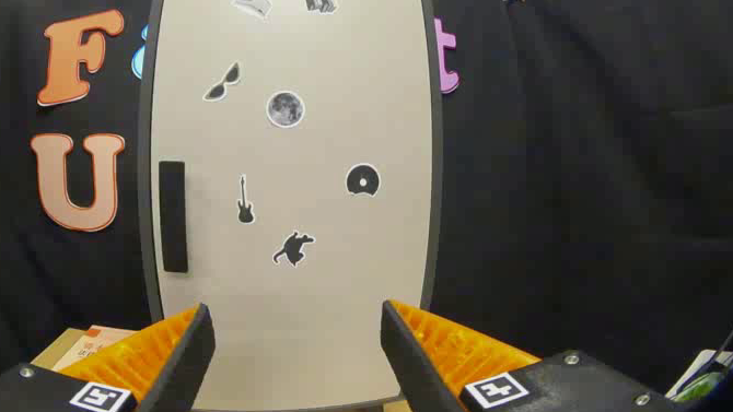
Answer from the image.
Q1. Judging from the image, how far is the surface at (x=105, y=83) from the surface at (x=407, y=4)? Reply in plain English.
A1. A straight line from the surface at (x=105, y=83) to the surface at (x=407, y=4) would be 82.4 cm long.

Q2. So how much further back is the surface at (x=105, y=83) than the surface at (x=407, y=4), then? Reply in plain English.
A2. The depth gap between the surface at (x=407, y=4) and the farther surface at (x=105, y=83) is 31.3 cm.

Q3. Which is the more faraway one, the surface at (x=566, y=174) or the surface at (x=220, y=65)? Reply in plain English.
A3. Looking at the surface at (x=566, y=174) and the surface at (x=220, y=65), the one further back is the surface at (x=566, y=174).

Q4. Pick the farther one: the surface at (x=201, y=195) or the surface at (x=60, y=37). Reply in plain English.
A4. Comparing the surface at (x=60, y=37) and the surface at (x=201, y=195), the more distant object is the surface at (x=60, y=37).

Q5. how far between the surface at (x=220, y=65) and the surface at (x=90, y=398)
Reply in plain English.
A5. The surface at (x=220, y=65) and the surface at (x=90, y=398) sit about 39.1 cm from each other.

